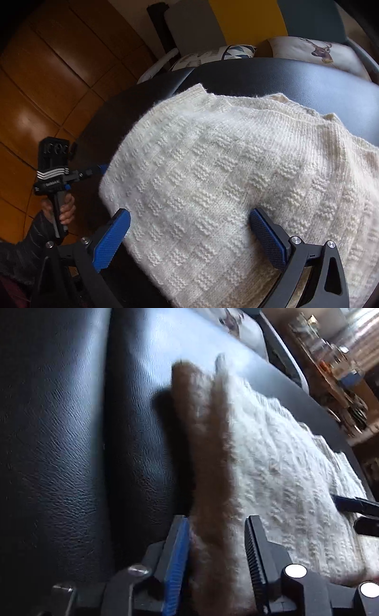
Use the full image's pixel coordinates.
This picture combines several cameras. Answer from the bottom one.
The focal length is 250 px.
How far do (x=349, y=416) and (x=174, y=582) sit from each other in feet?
6.678

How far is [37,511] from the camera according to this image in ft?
0.380

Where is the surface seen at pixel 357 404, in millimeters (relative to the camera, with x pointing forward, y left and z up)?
(1694, -1341, 466)

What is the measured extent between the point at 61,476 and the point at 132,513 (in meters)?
0.050

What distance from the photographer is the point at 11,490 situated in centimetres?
11.0

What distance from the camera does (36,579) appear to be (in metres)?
0.098

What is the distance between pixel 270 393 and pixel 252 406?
8.95 inches

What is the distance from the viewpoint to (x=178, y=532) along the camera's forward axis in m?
0.105

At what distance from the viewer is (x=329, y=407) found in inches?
59.40

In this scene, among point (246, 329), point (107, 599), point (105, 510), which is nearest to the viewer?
point (107, 599)

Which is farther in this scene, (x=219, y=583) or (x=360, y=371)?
(x=360, y=371)

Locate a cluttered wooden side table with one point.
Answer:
(338, 381)

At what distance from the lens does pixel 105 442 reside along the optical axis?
0.551 ft

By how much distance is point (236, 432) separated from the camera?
191 millimetres

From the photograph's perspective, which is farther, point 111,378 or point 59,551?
point 111,378

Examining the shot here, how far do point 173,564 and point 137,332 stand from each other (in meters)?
0.249

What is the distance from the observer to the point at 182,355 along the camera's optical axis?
0.952 ft

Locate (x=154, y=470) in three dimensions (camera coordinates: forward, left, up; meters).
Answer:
(0.182, 0.025, -0.006)
